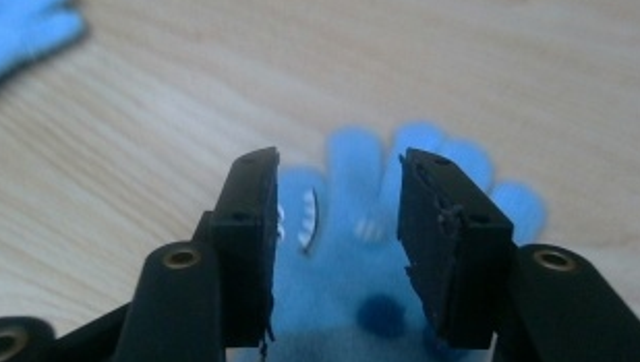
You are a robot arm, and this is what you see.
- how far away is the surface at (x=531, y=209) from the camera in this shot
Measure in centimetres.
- ~15.4 centimetres
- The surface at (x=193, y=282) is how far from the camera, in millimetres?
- ~65 millimetres
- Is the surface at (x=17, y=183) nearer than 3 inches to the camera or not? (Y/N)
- N
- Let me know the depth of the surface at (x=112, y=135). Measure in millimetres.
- ~176 millimetres
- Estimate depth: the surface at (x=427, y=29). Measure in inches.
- ~7.9 inches
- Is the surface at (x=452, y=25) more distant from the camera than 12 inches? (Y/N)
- N
